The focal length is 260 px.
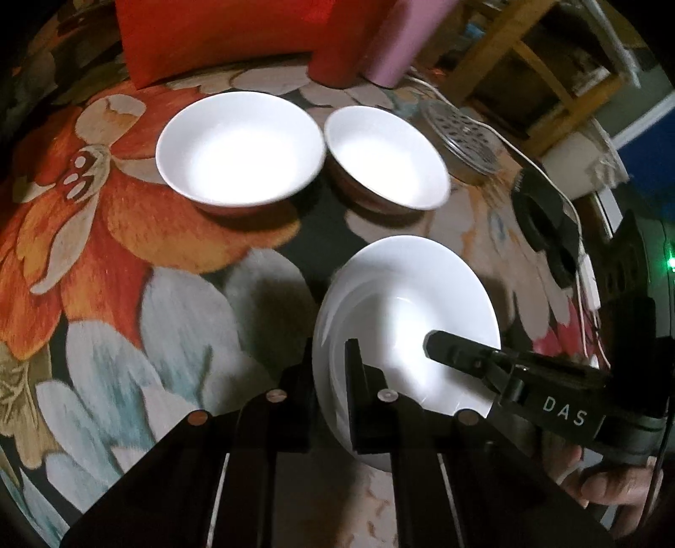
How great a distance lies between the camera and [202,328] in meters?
0.14

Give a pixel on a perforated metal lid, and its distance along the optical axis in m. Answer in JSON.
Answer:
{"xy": [464, 135], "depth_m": 0.271}

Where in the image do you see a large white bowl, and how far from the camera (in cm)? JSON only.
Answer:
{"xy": [240, 147], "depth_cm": 16.5}

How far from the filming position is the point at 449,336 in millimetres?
138

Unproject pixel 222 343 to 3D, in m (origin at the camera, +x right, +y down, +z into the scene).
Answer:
(-0.070, 0.038, 0.145)

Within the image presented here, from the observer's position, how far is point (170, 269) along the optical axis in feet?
0.47

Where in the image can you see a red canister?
(346, 46)

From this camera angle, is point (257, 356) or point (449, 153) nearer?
point (257, 356)

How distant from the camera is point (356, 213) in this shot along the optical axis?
208 millimetres

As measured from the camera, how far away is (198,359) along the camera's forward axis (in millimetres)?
137

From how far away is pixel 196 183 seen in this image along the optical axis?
14.8 centimetres

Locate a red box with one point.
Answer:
(220, 38)

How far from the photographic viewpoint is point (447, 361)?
13.3 centimetres

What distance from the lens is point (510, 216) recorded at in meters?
0.31

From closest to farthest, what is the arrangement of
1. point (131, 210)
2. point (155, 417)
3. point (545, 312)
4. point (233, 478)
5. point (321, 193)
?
point (233, 478), point (155, 417), point (131, 210), point (321, 193), point (545, 312)

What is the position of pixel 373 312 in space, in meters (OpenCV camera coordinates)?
(0.020, 0.018, 0.145)

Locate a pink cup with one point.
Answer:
(401, 46)

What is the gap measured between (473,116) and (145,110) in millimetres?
550

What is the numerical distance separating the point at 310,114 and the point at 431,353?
0.816ft

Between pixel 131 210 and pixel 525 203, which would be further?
pixel 525 203

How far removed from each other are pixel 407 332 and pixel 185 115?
8.16 inches

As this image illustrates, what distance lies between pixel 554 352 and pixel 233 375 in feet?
1.34

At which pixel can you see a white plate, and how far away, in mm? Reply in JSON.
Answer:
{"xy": [404, 304], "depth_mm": 151}
